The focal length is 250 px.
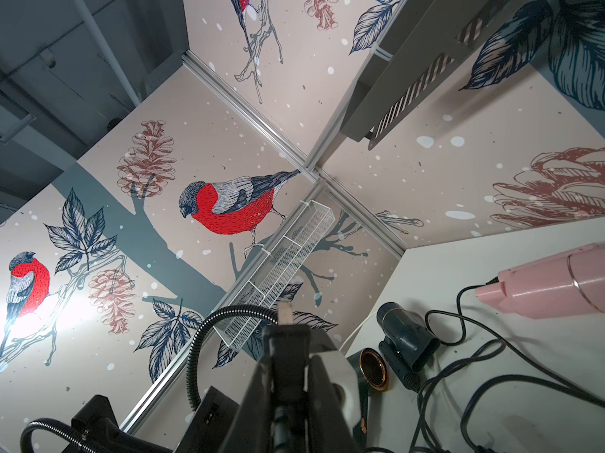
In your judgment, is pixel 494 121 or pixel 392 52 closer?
pixel 392 52

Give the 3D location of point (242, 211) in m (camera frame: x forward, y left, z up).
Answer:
(0.800, 0.191, 0.044)

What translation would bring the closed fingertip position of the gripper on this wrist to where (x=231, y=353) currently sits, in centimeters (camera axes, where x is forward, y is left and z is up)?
(62.8, 20.2, -29.0)

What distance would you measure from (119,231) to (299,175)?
0.565m

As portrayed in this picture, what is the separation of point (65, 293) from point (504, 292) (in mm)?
956

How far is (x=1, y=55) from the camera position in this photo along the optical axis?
1.846 meters

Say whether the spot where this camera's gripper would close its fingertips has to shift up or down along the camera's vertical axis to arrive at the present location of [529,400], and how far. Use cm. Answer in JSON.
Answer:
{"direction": "down", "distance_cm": 15.1}

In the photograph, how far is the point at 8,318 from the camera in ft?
1.961

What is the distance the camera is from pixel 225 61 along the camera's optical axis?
0.744 metres

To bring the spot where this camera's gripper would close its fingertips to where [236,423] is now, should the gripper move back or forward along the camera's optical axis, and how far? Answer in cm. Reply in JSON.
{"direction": "back", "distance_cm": 3.2}

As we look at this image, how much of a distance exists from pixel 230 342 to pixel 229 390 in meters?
0.174

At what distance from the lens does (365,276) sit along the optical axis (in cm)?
86.4

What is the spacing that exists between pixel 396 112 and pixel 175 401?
0.803 m

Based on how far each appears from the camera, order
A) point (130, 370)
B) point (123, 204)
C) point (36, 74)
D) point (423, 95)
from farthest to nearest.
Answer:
1. point (36, 74)
2. point (123, 204)
3. point (130, 370)
4. point (423, 95)

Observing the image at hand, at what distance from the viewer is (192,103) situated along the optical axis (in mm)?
806

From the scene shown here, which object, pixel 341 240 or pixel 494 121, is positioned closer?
pixel 494 121

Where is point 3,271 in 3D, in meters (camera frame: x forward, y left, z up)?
(0.609, 0.763, -0.107)

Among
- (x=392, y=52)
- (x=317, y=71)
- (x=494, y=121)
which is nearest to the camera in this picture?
(x=392, y=52)

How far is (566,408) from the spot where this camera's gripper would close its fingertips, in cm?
38.7

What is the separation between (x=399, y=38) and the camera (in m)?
0.379

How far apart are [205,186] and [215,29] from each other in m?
0.402

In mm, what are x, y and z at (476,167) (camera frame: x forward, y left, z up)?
(520, -341, 110)

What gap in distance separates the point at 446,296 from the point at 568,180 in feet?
0.899

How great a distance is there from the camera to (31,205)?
0.648m

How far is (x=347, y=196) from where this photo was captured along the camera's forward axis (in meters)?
0.863

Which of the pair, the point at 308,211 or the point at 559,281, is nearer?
the point at 559,281

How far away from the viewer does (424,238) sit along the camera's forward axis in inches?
30.89
